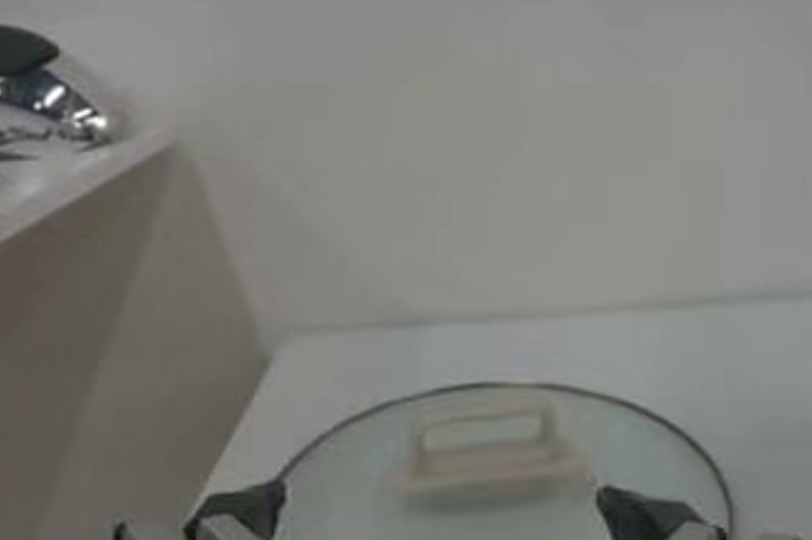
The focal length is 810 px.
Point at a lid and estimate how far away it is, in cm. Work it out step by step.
Location: (451, 480)
Endpoints: (285, 475), (726, 482)
Apparent size = √((726 - 285)² + (482 - 475)²) = 441 px
Real size ≈ 27.8 cm
Depth = focal length × real size / apparent size = 810 × 27.8 / 441 = 51.1 cm
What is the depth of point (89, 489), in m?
0.858
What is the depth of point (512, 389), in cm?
61.6
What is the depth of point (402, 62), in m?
0.664
